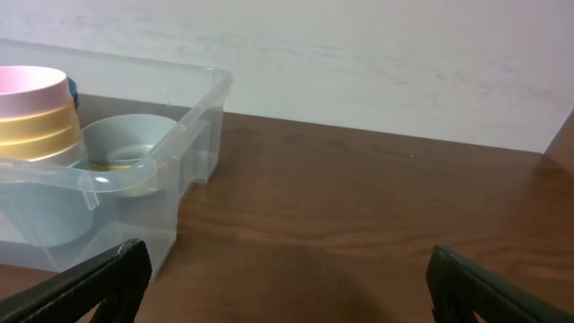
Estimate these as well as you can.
How far in the gripper's pointing direction does the pink cup at <34, 92> lie beyond the fingertips in centimetres?
Answer:
Still 13.2 cm.
How far in the gripper's pointing direction does the yellow cup at <24, 128> lie beyond the fingertips in centimetres?
Answer:
Still 12.3 cm.
How far in the gripper's pointing direction does the container at <73, 209> lie beyond the fingertips in centimetres?
Answer:
Still 9.0 cm.
How much do the fingers need to go left or right to get in line with the yellow cup at <24, 128> in centimetres?
Answer:
Roughly 18.6 cm left.
Looking at the image, how far left or right of the fingertips is the container at <73, 209> in centimetres?
Answer:
That's 14.3 cm left.
Sideways move to line up with the pink cup at <34, 92>, please. Answer in centimetres.
Answer:
Estimate: 17.7 cm left.
